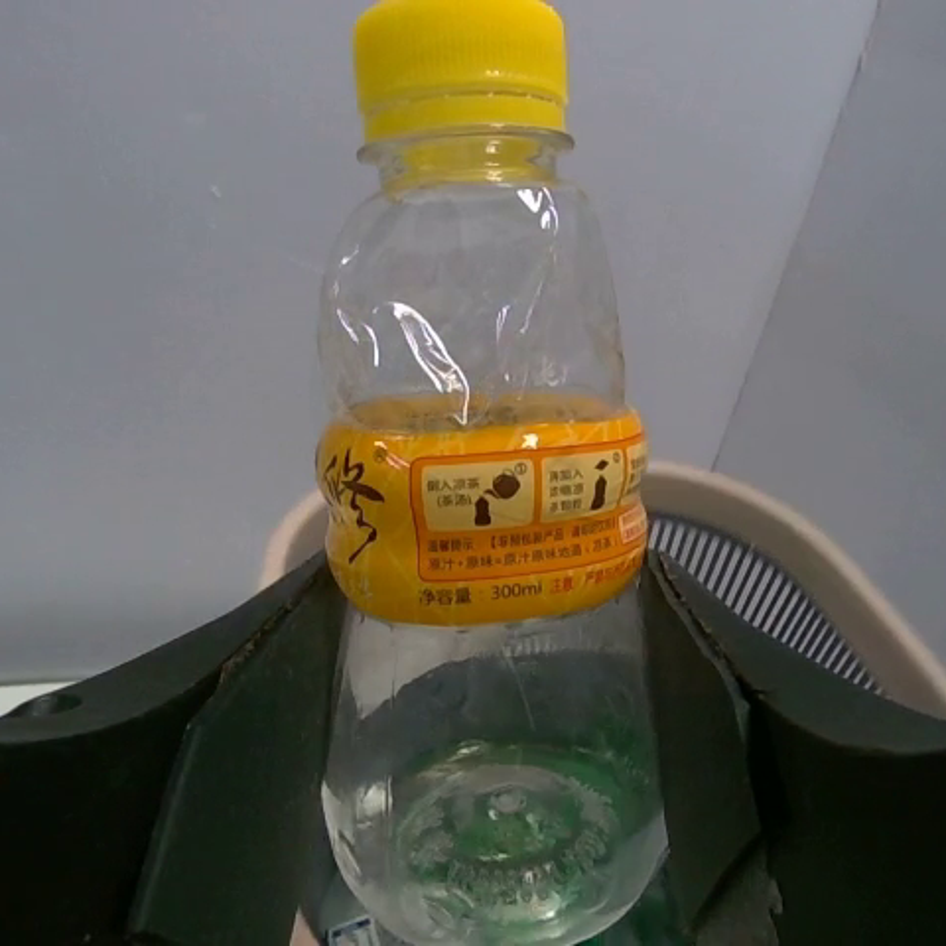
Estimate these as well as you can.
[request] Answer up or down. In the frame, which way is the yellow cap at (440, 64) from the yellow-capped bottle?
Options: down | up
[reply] up
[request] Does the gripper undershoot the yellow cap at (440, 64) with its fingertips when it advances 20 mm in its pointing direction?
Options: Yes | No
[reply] Yes
